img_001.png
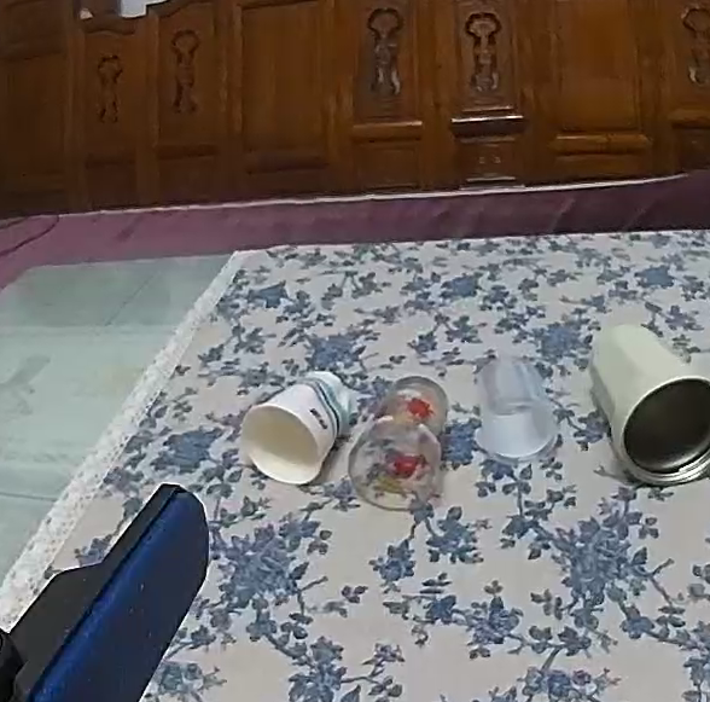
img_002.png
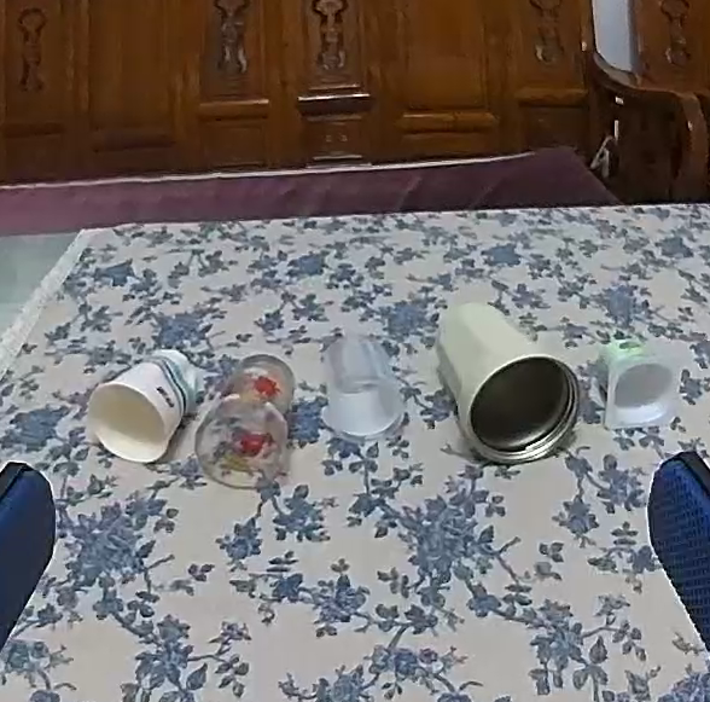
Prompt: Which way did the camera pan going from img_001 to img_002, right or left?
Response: right

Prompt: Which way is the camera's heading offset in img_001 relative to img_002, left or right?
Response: left

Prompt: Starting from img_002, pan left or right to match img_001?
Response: left

